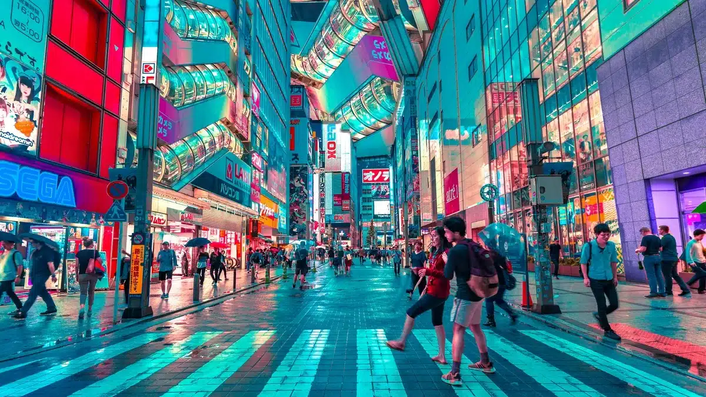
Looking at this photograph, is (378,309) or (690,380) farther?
(378,309)

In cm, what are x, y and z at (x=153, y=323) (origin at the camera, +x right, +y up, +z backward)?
(-424, -267, -877)

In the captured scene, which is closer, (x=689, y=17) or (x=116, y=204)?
(x=116, y=204)

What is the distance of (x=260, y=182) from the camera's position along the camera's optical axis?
42.5 meters

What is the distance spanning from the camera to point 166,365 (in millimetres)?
5359

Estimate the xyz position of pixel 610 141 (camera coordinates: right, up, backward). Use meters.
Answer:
(9.69, 2.15, -15.51)

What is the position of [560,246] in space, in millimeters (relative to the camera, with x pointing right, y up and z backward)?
(10410, -2415, -20609)

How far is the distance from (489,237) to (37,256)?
10718 millimetres

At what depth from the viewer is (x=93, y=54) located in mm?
16172

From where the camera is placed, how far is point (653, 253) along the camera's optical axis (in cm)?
1051

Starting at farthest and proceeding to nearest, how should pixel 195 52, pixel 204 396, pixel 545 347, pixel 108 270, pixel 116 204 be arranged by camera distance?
pixel 195 52 → pixel 108 270 → pixel 116 204 → pixel 545 347 → pixel 204 396

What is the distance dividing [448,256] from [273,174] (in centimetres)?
4745

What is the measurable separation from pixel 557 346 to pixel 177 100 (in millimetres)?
22185

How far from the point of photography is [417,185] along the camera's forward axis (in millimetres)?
58969

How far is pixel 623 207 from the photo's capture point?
49.2ft

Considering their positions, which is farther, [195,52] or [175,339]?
[195,52]

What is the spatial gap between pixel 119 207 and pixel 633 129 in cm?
1603

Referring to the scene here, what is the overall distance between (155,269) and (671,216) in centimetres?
2233

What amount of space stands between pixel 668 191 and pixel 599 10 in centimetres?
755

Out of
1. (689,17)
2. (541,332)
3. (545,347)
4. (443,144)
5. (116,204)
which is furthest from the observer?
(443,144)

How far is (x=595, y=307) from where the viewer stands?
31.4 feet

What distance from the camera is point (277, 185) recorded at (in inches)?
2094

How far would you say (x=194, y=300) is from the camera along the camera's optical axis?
1226 centimetres
